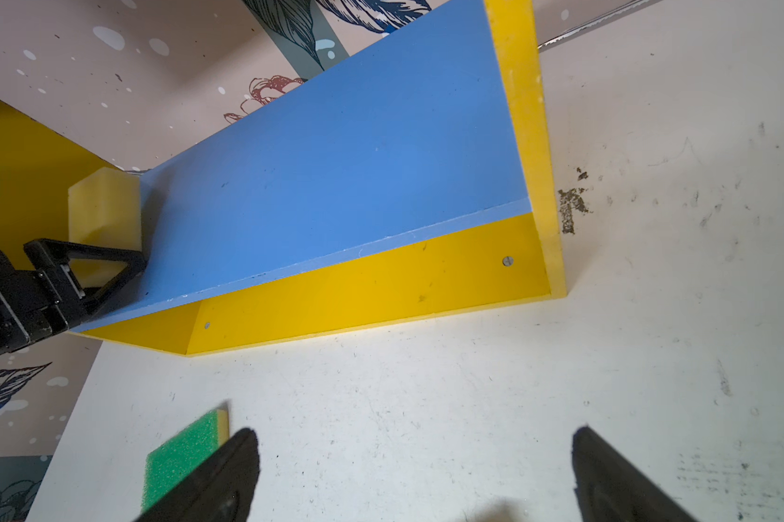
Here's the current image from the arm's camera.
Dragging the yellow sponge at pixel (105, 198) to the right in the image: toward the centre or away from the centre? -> toward the centre
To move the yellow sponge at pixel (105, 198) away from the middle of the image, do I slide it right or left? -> left
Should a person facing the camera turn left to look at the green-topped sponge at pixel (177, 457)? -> no
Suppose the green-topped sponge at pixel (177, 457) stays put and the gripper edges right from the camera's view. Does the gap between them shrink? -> no
